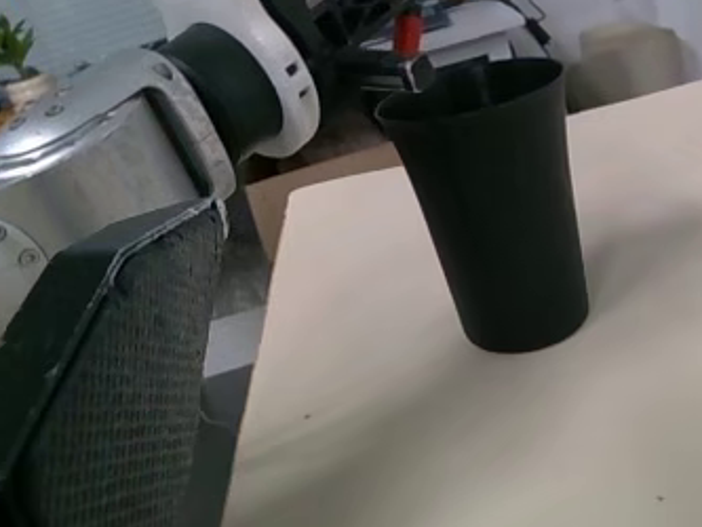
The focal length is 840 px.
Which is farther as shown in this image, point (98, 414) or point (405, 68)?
point (405, 68)

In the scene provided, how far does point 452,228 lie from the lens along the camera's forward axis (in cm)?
34.6

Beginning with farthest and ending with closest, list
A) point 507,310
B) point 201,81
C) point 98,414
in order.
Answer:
1. point 507,310
2. point 201,81
3. point 98,414

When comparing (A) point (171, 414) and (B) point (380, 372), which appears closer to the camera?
(A) point (171, 414)

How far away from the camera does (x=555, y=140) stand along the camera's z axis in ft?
1.09

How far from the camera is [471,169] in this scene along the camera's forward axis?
0.32 metres

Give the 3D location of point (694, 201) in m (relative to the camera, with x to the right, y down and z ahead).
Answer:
(0.190, -0.034, 0.441)

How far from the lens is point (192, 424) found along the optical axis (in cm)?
9.0

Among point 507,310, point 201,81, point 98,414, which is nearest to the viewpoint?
point 98,414

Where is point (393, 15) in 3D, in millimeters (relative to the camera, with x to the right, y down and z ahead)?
(17, -102, 333)

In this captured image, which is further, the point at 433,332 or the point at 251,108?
the point at 433,332

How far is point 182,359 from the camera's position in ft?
0.29

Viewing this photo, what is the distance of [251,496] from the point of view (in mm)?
338

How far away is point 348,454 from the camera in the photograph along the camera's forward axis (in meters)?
0.34

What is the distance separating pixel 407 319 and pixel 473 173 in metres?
0.12

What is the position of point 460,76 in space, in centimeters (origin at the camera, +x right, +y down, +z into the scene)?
(5.0, -8.4, 36.7)

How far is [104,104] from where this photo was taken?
0.25 m

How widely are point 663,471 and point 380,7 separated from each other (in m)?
0.20

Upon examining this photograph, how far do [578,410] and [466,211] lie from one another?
89 millimetres

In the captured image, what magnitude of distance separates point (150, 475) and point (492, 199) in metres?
0.27

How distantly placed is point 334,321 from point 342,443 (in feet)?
0.35

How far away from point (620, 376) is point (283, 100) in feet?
0.57

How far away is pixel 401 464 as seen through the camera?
1.071 feet
